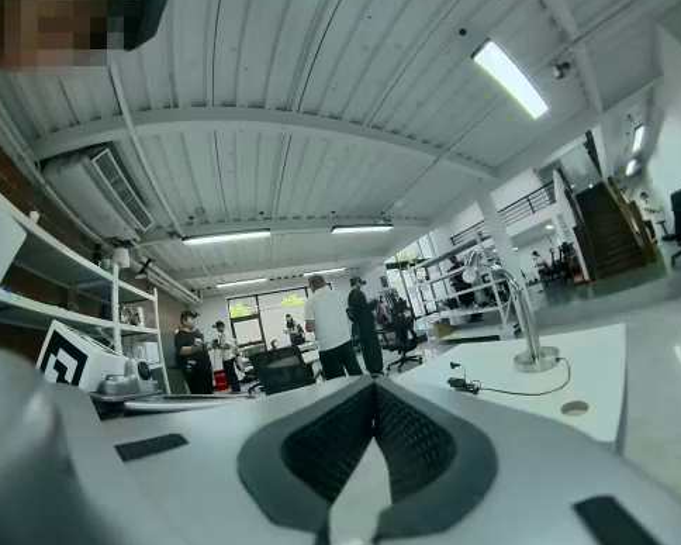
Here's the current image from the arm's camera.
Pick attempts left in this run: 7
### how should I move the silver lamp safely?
Hold its base, mind the cable.

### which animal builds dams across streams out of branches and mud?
Beavers build dams from branches and mud.

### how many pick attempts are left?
7 attempts

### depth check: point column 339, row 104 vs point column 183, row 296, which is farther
point column 183, row 296

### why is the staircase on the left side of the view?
It isn't, it's on the right.

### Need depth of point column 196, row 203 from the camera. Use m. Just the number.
2.53

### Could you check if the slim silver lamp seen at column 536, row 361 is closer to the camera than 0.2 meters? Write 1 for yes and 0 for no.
0

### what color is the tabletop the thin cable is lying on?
The tabletop is white.

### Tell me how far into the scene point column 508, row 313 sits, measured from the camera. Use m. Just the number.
2.94

